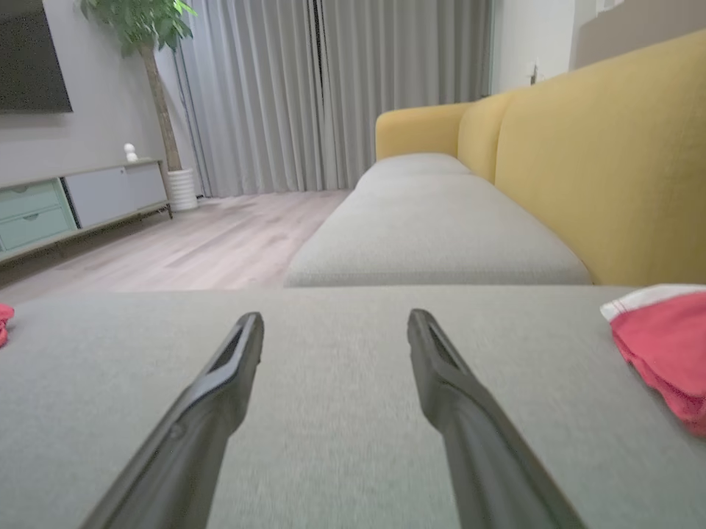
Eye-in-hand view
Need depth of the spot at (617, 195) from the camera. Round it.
~61 cm
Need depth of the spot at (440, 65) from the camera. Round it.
~342 cm
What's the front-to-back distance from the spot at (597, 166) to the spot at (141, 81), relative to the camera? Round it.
~255 cm
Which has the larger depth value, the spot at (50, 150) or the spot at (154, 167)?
The spot at (154, 167)
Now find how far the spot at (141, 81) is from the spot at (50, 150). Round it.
~125 cm
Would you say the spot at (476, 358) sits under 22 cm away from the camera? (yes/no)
No
